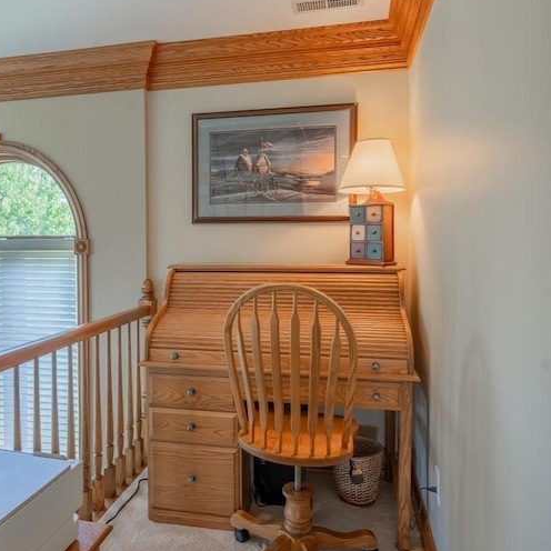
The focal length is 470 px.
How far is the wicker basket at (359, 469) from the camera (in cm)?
225.6
